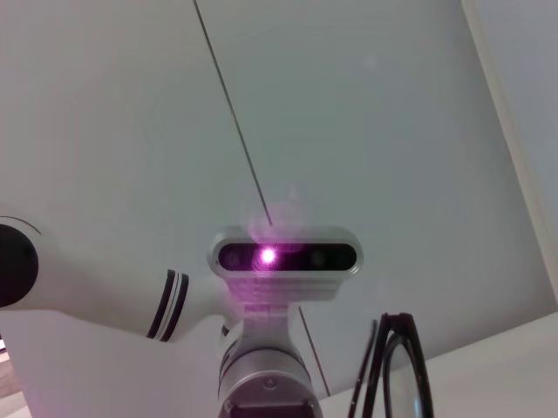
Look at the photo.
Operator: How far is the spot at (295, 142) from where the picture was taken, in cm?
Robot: Roughly 76.1 centimeters.
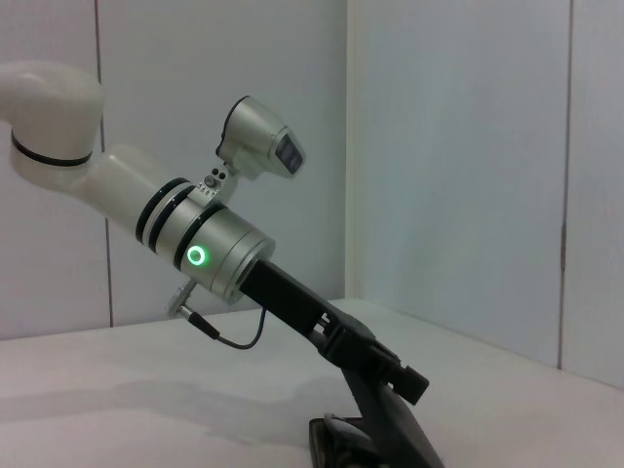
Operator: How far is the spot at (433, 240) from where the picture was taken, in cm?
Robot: Roughly 83.2 centimeters.
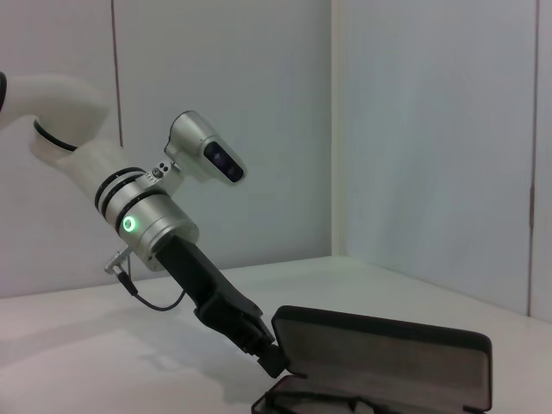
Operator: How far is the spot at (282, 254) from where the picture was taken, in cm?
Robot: Roughly 97.6 centimeters.
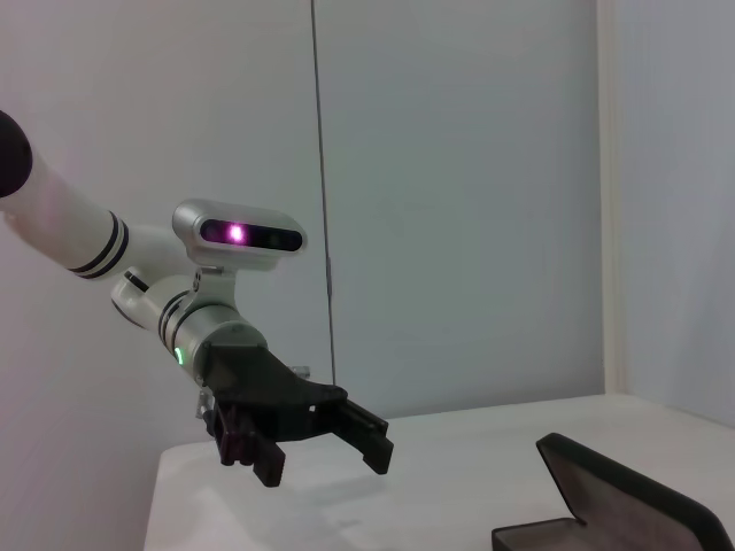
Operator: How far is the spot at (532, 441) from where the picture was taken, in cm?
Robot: Roughly 77.1 centimeters.
